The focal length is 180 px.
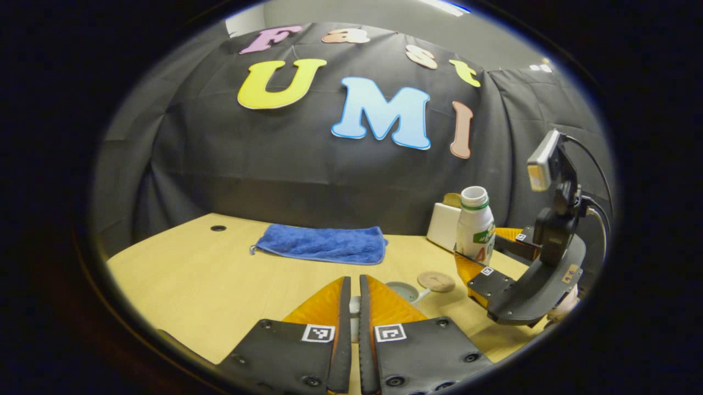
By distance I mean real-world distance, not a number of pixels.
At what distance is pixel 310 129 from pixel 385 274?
58.2 cm

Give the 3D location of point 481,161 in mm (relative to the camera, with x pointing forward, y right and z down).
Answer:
(728, 662, -241)

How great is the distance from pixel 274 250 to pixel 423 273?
14.71 inches

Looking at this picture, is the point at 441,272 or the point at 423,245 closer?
the point at 441,272

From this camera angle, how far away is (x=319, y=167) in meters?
0.616

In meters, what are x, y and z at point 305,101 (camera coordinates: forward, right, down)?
(0.564, -0.191, -0.438)

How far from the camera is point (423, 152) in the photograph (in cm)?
67.0

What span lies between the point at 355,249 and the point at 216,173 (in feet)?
2.017

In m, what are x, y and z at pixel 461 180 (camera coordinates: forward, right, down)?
(0.722, 0.497, -0.114)

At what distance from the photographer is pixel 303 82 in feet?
1.709

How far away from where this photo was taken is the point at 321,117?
587 millimetres

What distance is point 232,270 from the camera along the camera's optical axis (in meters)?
0.269

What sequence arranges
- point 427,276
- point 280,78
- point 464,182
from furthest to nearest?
point 464,182 > point 280,78 > point 427,276

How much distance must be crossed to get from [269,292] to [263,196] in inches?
17.83

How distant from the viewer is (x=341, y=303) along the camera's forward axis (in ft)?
0.310

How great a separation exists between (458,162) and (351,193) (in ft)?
1.736

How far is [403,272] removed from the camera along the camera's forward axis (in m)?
0.393

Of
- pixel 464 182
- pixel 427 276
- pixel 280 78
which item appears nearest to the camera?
pixel 427 276

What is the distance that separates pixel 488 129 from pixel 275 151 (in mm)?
1083

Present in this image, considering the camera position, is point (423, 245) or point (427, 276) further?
point (423, 245)

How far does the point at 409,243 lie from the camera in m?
0.625

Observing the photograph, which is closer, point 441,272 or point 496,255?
point 441,272

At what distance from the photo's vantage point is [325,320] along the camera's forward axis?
74 millimetres
